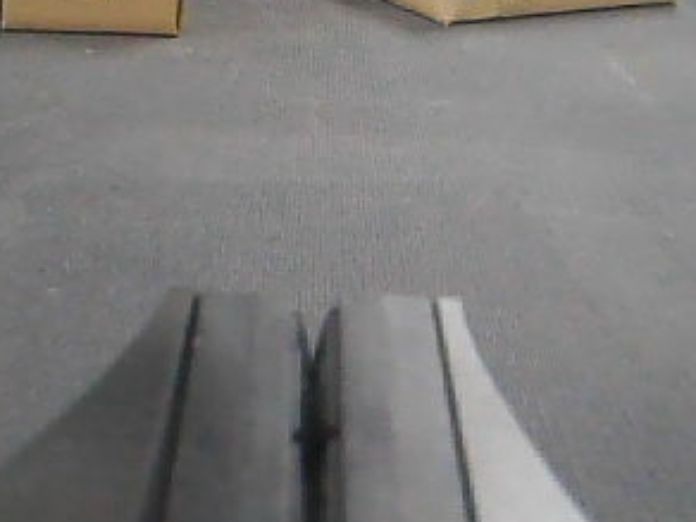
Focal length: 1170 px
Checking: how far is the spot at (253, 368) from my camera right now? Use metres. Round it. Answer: about 0.10 m
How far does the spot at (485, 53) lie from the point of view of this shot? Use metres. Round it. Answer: about 0.78 m
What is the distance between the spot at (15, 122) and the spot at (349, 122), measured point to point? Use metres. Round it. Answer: about 0.18 m
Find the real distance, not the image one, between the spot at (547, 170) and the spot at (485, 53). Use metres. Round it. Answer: about 0.20 m
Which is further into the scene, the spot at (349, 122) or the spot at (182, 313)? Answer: the spot at (349, 122)
